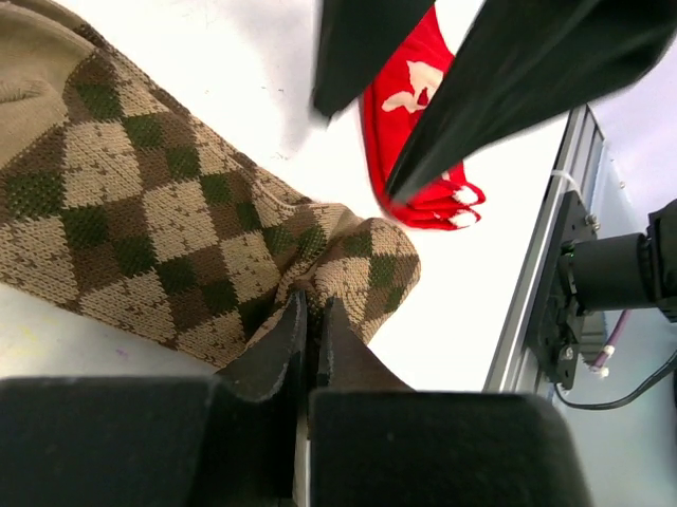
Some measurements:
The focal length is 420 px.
closest to fingertips between the brown-and-tan argyle sock at (x=140, y=224) and the red sock at (x=405, y=85): The brown-and-tan argyle sock
